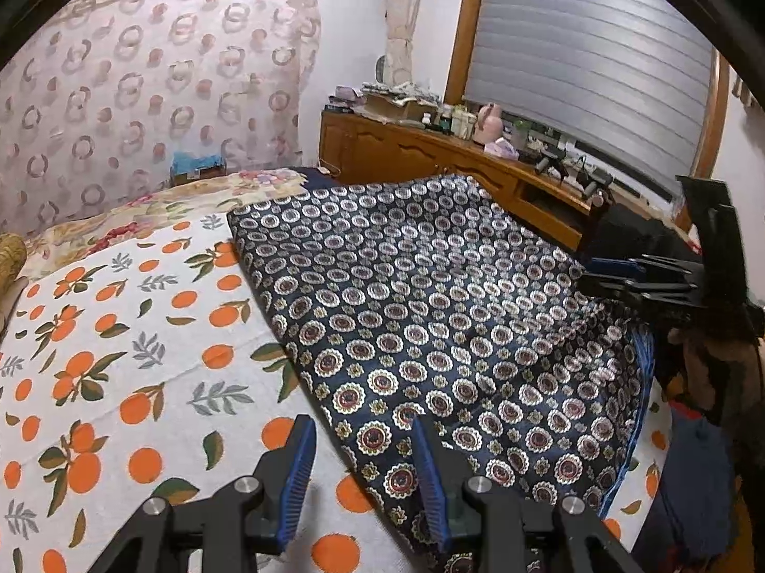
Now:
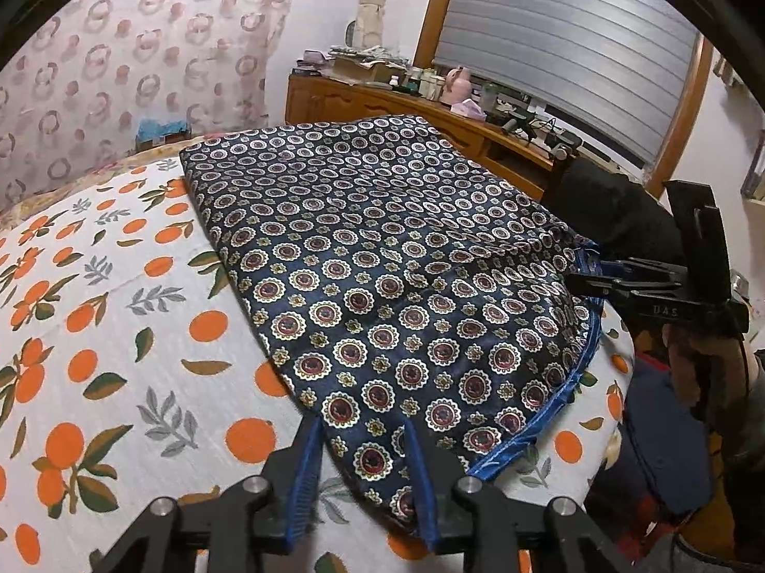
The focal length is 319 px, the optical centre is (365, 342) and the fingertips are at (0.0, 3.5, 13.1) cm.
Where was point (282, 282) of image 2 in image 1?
[361, 386]
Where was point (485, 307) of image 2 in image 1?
[550, 415]
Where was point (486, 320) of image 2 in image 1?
[551, 429]
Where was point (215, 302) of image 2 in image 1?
[285, 407]
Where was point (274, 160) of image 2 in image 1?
[330, 231]
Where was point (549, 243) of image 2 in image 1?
[602, 316]
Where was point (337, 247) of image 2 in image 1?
[410, 348]
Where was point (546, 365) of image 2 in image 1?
[601, 470]
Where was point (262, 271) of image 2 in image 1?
[339, 377]
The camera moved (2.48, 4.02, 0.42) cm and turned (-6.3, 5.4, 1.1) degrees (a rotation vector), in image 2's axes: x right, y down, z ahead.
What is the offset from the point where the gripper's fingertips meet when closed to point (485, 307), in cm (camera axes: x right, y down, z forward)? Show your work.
Same point in image 1: (550, 415)
Lens distortion: too large to triangulate
Estimated depth ≈ 16.9 cm
Right of the camera ≈ 6.8 cm
Down from the camera ≈ -2.0 cm
From the fingertips = (right, down, depth) − fingertips = (6.8, -2.0, 16.9) − (0.0, 3.5, 13.1) = (6.8, -5.5, 3.8) cm
Between the fingers? no
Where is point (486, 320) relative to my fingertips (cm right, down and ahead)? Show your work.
Same point in image 1: (551, 429)
Lens distortion: too large to triangulate
Estimated depth ≈ 16.2 cm
Right of the camera ≈ 6.5 cm
Down from the camera ≈ -1.2 cm
From the fingertips = (right, down, depth) − fingertips = (6.5, -1.2, 16.2) − (0.0, 3.5, 13.1) = (6.5, -4.7, 3.1) cm
Between the fingers? no
